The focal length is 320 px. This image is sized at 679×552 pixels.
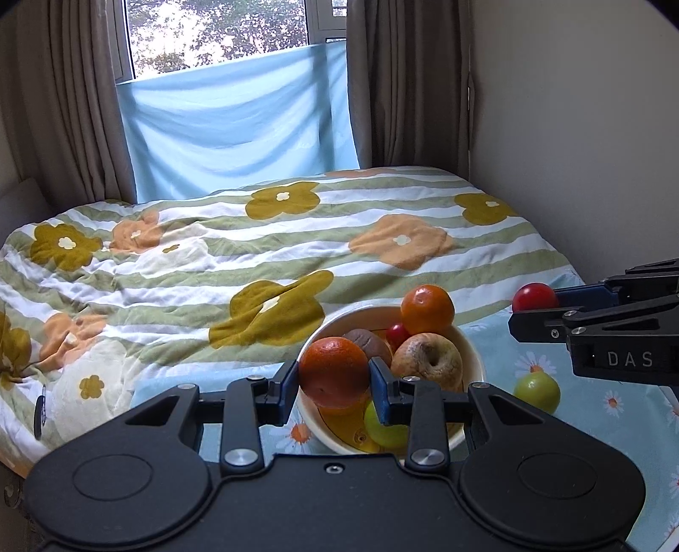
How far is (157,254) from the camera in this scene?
2.998 feet

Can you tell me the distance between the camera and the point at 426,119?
4.190 ft

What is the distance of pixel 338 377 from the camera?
13.4 cm

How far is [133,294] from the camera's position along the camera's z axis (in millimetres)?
788

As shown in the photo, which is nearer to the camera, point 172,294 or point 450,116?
point 172,294

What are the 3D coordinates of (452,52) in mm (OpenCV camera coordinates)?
(525, -1076, 1029)

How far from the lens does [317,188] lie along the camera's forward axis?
1.117m

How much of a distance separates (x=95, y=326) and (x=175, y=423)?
34.88 inches

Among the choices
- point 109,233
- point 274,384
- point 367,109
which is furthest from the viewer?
point 367,109

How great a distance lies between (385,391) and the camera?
0.109 m

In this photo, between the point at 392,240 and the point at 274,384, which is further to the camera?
the point at 392,240

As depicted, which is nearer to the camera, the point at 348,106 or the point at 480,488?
the point at 480,488

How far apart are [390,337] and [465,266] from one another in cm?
50.1

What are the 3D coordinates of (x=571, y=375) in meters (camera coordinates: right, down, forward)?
(0.304, 0.103, 0.311)

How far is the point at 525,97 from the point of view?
0.840m

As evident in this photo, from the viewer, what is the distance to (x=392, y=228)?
90.7 centimetres

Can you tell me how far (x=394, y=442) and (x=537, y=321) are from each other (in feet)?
0.540

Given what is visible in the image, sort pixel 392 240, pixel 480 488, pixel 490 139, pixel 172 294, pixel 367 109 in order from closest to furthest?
pixel 480 488 < pixel 172 294 < pixel 392 240 < pixel 490 139 < pixel 367 109

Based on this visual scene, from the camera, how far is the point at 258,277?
80.4cm

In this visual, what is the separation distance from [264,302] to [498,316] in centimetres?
49.3

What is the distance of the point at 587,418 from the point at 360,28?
1.439m

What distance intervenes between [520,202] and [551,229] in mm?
197

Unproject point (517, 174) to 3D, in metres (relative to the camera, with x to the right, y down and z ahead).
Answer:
(0.733, -0.479, 1.043)
